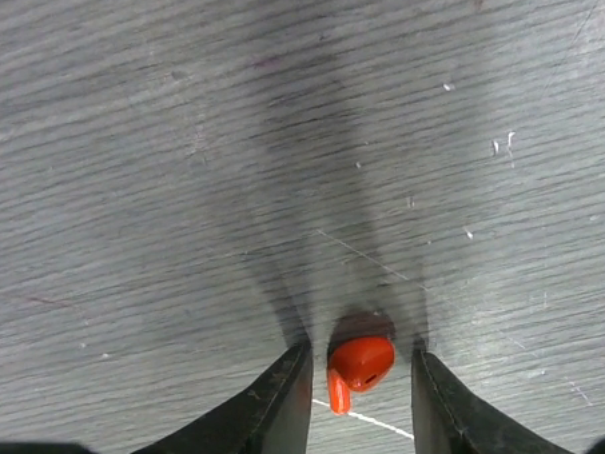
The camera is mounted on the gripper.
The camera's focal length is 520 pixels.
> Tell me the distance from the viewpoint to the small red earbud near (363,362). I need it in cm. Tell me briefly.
14.2 centimeters.
